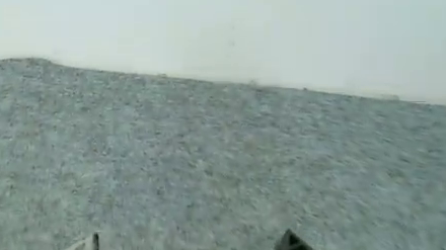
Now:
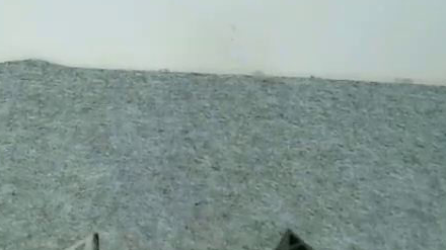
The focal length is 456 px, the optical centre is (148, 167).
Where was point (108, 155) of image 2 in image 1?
[105, 154]
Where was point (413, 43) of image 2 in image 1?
[403, 61]
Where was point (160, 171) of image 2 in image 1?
[155, 172]
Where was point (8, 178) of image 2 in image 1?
[7, 172]
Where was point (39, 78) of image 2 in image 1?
[40, 76]
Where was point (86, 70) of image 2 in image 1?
[86, 70]
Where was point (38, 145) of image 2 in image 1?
[37, 141]
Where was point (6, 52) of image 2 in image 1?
[9, 48]
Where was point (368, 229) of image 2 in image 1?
[352, 237]
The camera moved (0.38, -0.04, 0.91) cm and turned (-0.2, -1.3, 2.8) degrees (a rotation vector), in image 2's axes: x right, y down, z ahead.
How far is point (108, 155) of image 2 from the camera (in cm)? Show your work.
Same point in image 1: (105, 154)
Lens distortion: small
Without the rotation = (105, 154) rotated by (0.2, 1.3, -2.8) degrees = (115, 154)
Shift in x = 115 − 108 = 7 px, too small to triangulate
Depth by eye ≈ 31.2 cm
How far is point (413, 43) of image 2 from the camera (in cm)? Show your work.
Same point in image 1: (403, 61)
Lens distortion: small
Without the rotation = (403, 61) rotated by (0.2, 1.3, -2.8) degrees = (411, 45)
Shift in x = 411 − 413 = -2 px, too small to triangulate
Depth by eye ≈ 36.3 cm
